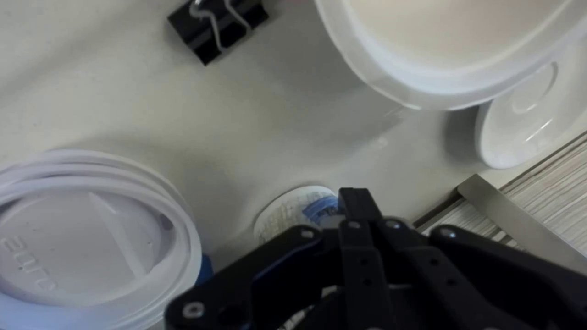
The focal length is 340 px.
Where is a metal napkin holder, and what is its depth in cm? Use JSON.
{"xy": [523, 224], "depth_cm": 24.3}
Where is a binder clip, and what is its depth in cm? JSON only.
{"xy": [218, 27], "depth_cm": 11.8}
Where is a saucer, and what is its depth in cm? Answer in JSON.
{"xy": [527, 117], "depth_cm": 24.3}
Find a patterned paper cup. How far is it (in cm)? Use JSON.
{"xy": [284, 213], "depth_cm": 19.6}
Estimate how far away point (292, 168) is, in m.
0.191
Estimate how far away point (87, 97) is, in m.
0.127
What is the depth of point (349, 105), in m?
0.181
